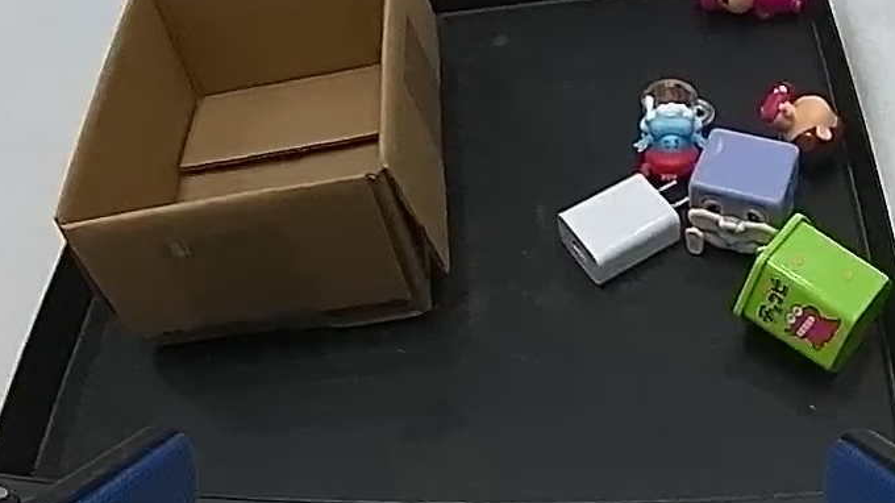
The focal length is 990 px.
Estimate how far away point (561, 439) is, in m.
0.399
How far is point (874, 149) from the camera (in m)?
0.461
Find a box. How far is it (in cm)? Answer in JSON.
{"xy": [292, 58], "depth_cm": 54.3}
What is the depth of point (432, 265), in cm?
46.6
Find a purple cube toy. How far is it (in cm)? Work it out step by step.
Location: (745, 178)
Edges: (730, 251), (752, 136)
Span in pixels = √((752 − 730)² + (251 − 136)²) = 117 px
Physical span ≈ 5.2 cm
Depth = focal length × physical span / span in pixels = 990 × 5.2 / 117 = 44.0 cm
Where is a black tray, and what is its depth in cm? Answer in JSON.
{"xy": [548, 403], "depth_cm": 41.1}
